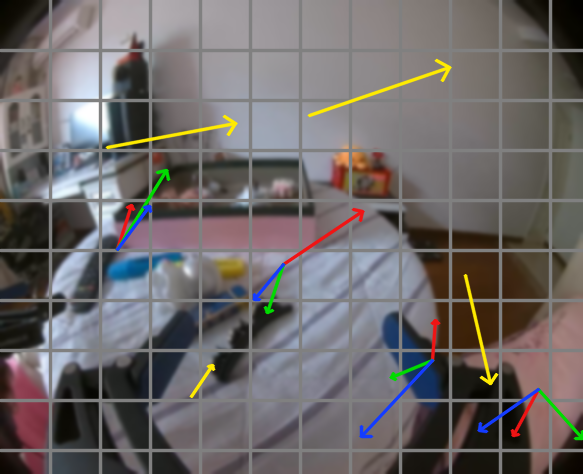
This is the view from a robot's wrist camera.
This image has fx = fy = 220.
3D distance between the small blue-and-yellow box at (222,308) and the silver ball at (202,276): 0.03 m
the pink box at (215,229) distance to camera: 0.25 m
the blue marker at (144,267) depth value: 0.23 m
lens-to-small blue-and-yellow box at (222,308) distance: 0.18 m
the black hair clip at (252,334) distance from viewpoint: 0.17 m
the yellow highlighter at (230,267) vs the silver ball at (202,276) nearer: the silver ball
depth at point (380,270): 0.24 m
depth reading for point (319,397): 0.13 m
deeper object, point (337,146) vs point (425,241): point (425,241)
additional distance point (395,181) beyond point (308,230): 1.11 m
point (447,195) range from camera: 1.40 m
